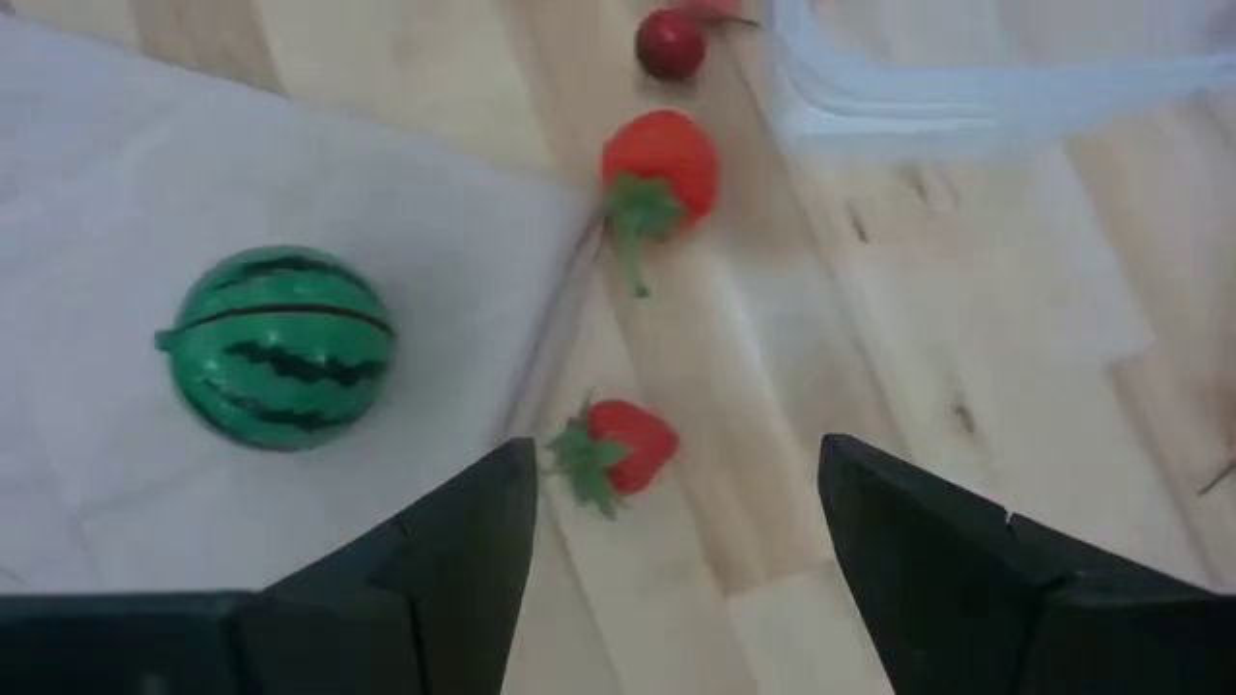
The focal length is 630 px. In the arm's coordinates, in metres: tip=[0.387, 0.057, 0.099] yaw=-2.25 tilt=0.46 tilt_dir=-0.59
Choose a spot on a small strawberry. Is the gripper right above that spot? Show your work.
Small strawberry: pixel (615, 448)
Where the gripper would land: (665, 435)
Offset right in the image ≈ -0.016 m
Offset up in the image ≈ -0.004 m
Image right, in the arm's axes = (cos(yaw), sin(yaw)) = (cos(-2.25), sin(-2.25)) = (-0.628, -0.778)
Image up, in the arm's axes = (-sin(yaw), cos(yaw)) = (0.778, -0.628)
Move = offset right × image right + offset up × image up = -0.016 × (-0.628, -0.778) + (-0.004) × (0.778, -0.628) = (0.007, 0.015) m
Target = tip + move = (0.387, 0.057) + (0.007, 0.015) = (0.394, 0.072) m
Length of the move = √(0.007² + 0.015²) = 0.017 m
Lined up (within 0.02 m)? 0.017 < 0.02, so yes
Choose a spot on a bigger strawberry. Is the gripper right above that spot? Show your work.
Bigger strawberry: pixel (657, 170)
Where the gripper would land: (665, 435)
Offset right in the image ≈ -0.002 m
Offset up in the image ≈ 0.084 m
Image right, in the arm's axes = (cos(yaw), sin(yaw)) = (cos(-2.25), sin(-2.25)) = (-0.628, -0.778)
Image up, in the arm's axes = (-sin(yaw), cos(yaw)) = (0.778, -0.628)
Move = offset right × image right + offset up × image up = -0.002 × (-0.628, -0.778) + 0.084 × (0.778, -0.628) = (0.067, -0.051) m
Target = tip + move = (0.387, 0.057) + (0.067, -0.051) = (0.454, 0.006) m
Length of the move = √(0.067² + (-0.051)²) = 0.084 m
Lined up (within 0.02 m)? 0.084 ≥ 0.02, so no
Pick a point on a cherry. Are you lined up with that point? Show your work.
Cherry: pixel (671, 45)
Where the gripper would land: (665, 435)
Offset right in the image ≈ 0.003 m
Offset up in the image ≈ 0.135 m
Image right, in the arm's axes = (cos(yaw), sin(yaw)) = (cos(-2.25), sin(-2.25)) = (-0.628, -0.778)
Image up, in the arm's axes = (-sin(yaw), cos(yaw)) = (0.778, -0.628)
Move = offset right × image right + offset up × image up = 0.003 × (-0.628, -0.778) + 0.135 × (0.778, -0.628) = (0.103, -0.087) m
Target = tip + move = (0.387, 0.057) + (0.103, -0.087) = (0.490, -0.030) m
Length of the move = √(0.103² + (-0.087)²) = 0.135 m
Lined up (within 0.02 m)? 0.135 ≥ 0.02, so no
